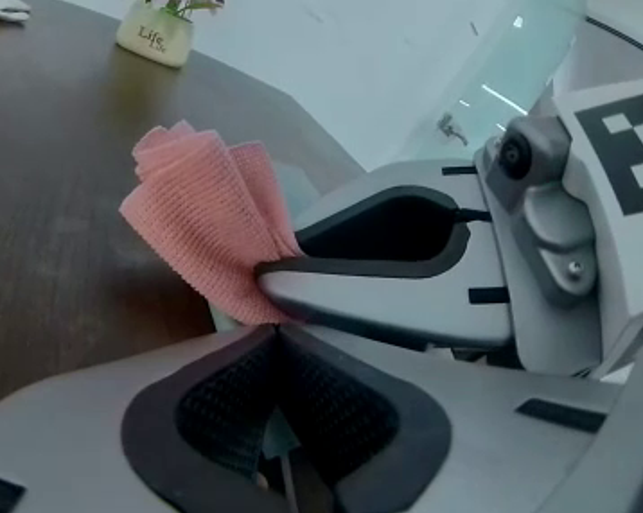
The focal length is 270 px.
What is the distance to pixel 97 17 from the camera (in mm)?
290

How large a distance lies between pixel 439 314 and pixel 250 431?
7.9 cm

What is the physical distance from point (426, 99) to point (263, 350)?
50.11 inches

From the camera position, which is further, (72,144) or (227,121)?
(227,121)

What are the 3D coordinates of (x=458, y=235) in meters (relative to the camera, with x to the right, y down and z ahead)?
(0.057, -0.007, 0.109)

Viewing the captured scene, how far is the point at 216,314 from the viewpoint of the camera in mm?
127

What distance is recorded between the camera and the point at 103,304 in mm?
96

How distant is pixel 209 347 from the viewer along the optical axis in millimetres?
90

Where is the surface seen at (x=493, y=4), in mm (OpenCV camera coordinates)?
(843, -1060, 819)

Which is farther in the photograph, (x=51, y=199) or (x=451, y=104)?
(x=451, y=104)

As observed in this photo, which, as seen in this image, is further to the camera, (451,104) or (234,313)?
(451,104)

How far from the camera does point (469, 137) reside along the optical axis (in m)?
1.283

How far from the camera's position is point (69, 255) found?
9.4 centimetres

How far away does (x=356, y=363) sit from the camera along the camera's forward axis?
8.5cm

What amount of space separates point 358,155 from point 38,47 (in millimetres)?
1062

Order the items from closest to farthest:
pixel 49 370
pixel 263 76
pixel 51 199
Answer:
1. pixel 49 370
2. pixel 51 199
3. pixel 263 76

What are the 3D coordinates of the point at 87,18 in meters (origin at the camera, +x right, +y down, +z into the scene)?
(-0.422, -0.420, 0.257)

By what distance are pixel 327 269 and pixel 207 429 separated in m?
0.072

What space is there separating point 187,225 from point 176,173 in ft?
0.071

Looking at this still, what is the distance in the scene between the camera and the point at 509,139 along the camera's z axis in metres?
0.092

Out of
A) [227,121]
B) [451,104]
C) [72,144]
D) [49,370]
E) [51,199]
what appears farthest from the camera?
[451,104]

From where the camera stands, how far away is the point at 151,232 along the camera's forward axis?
95 millimetres

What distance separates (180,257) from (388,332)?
87mm
